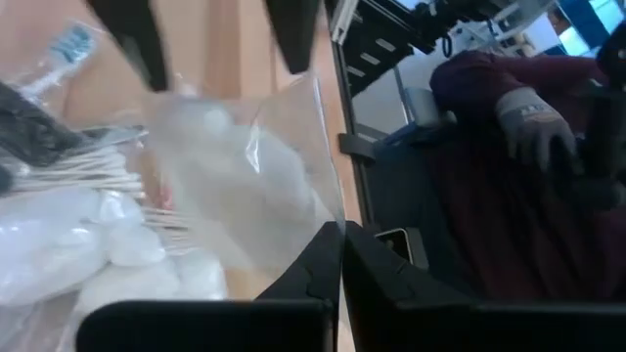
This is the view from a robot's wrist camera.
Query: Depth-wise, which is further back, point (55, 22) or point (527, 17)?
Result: point (527, 17)
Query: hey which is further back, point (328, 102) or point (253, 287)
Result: point (328, 102)
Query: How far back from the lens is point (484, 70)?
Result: 608mm
